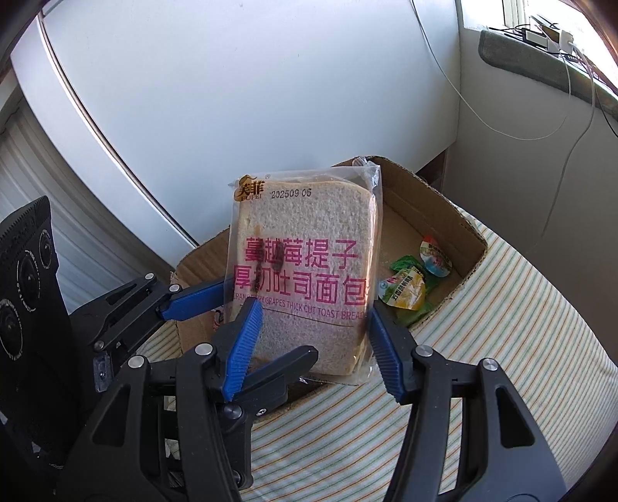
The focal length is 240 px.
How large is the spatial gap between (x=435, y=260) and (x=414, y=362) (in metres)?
0.151

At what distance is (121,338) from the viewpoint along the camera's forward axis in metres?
0.089

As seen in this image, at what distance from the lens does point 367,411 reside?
0.160m

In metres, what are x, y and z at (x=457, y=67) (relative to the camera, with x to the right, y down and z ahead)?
(0.314, -0.380, 0.330)

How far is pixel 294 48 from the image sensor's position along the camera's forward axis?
7.47 inches

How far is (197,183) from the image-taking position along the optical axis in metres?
0.228

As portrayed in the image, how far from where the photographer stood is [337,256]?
0.357ft

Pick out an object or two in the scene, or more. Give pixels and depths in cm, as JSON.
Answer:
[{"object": "open cardboard box", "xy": [436, 204], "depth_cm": 19.7}, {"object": "striped cloth", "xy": [502, 328], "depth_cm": 16.0}]

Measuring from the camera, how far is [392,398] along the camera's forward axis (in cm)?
16.1

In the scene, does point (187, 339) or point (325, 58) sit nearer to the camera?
point (187, 339)

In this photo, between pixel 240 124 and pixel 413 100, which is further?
pixel 413 100

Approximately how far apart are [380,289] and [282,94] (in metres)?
0.223

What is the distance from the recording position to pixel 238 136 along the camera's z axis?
0.225m

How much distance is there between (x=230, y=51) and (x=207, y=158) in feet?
0.374

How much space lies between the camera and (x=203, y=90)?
0.172 metres

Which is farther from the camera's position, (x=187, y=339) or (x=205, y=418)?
(x=187, y=339)

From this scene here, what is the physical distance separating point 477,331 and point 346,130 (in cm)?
29.3

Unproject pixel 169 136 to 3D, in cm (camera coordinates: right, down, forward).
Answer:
(-13.3, -10.2, 17.9)
